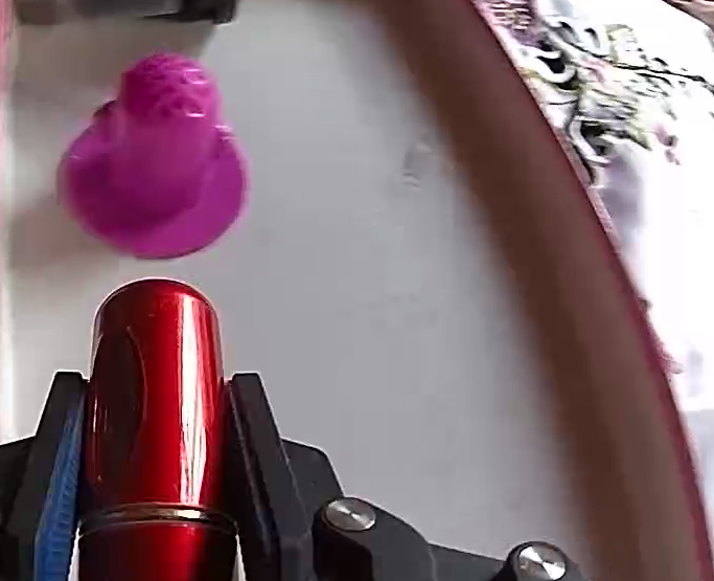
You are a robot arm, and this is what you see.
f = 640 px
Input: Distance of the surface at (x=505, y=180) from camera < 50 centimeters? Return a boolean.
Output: true
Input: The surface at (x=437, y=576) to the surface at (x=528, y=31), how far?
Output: 31.1 centimeters
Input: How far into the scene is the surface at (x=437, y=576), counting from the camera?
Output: 7.9 centimeters
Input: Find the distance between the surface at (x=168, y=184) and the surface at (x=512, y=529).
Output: 14.3 centimeters
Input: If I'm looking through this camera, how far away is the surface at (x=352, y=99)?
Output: 23.7 centimeters
